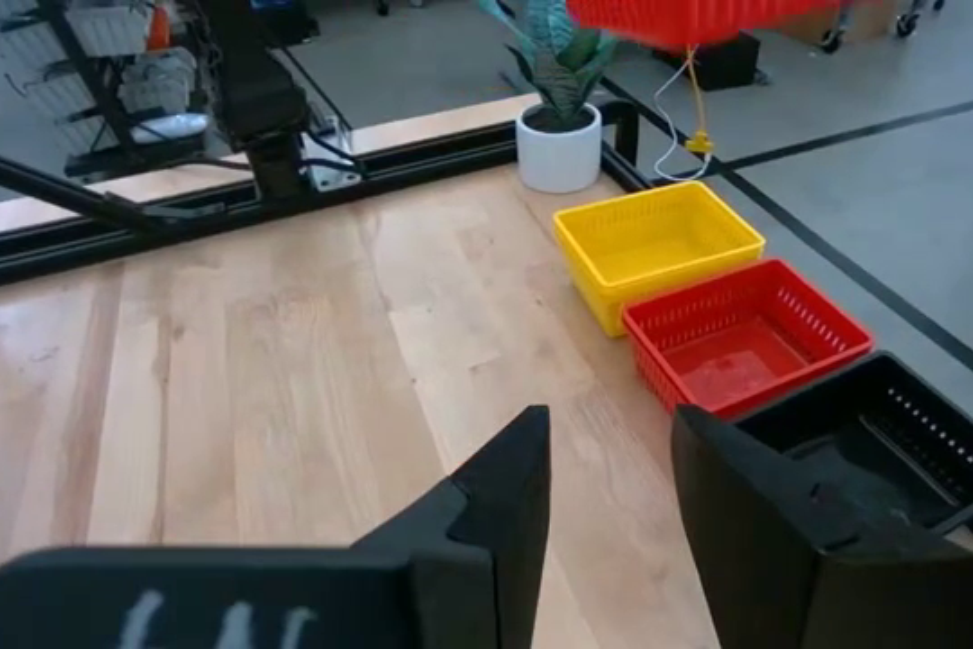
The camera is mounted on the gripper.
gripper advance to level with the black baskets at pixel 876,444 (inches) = 10.3
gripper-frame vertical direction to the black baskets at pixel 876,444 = down
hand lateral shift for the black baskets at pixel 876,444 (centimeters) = right 21.7
